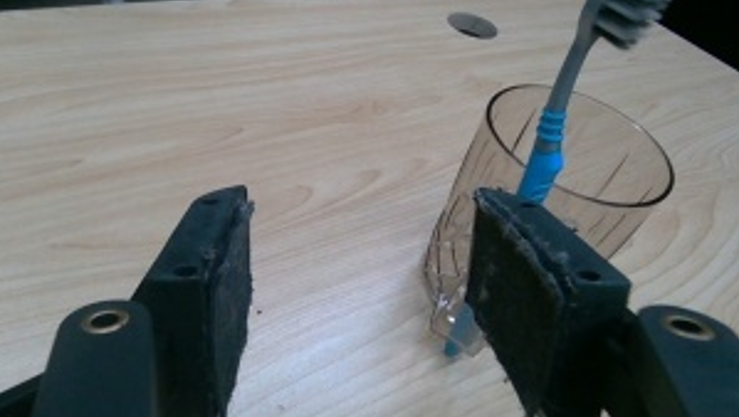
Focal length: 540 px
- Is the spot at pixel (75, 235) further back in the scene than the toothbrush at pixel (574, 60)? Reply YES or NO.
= YES.
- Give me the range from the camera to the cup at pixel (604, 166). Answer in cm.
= 26.4
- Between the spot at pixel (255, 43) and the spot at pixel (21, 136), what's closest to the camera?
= spot at pixel (21, 136)
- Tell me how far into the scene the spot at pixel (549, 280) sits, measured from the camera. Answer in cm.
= 7.8
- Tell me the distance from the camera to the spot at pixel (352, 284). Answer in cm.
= 27.5
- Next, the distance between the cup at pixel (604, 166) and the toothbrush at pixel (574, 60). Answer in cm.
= 10.8
